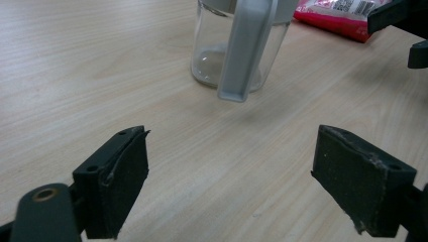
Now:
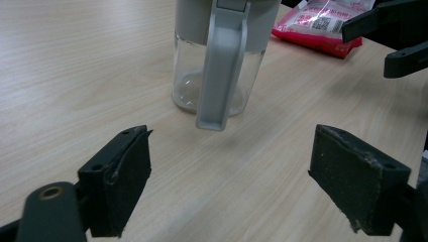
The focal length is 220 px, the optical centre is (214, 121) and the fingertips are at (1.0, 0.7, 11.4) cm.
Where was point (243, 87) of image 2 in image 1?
[262, 65]
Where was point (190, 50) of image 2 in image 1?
[213, 20]
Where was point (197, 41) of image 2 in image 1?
[222, 9]
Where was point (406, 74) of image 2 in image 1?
out of view
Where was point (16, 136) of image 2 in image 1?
[40, 100]
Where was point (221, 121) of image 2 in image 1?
[243, 93]
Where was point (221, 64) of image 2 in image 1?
[249, 31]
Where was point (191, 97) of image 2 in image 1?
[209, 72]
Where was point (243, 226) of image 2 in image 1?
[263, 195]
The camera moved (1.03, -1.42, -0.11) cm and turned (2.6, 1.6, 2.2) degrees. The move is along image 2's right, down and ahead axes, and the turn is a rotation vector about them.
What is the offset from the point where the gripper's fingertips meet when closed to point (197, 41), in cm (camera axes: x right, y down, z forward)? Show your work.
In image 1: (222, 9)
Lens distortion: small
With the camera's turn undone = (222, 9) rotated by (-2.6, -1.6, -2.2) degrees = (212, 21)
Shift in y = 21 − 41 = -20 px
Pixels from centre = 21 − 121 = -100 px
Depth = (focal length × move down − pixels from centre × move ahead) ÷ shift = (220 × (-1.42) − (-100) × (-0.11)) ÷ (-20) = (-312.4 − 11) ÷ (-20) = -323.4 ÷ (-20) = 16.2 cm
Right of the camera = (x − centre x) × depth ÷ focal length = (197 − 214) × 16.2 ÷ 220 = -1.3 cm
Down from the camera = (y − centre y) × depth ÷ focal length = (41 − 121) × 16.2 ÷ 220 = -5.9 cm
From the fingertips = (right, down, depth) − fingertips = (-1.3, -5.9, 16.2) − (1.0, 0.7, 11.4) = (-2.3, -6.6, 4.8) cm
Between the fingers? no
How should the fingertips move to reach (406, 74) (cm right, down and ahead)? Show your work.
In image 1: out of view, so can't triangulate
Estimated depth ≈ 18.9 cm
Right of the camera ≈ 16.7 cm
Down from the camera ≈ -4.1 cm
From the fingertips = (right, down, depth) − fingertips = (16.7, -4.1, 18.9) − (1.0, 0.7, 11.4) = (15.7, -4.8, 7.5) cm
Between the fingers? no
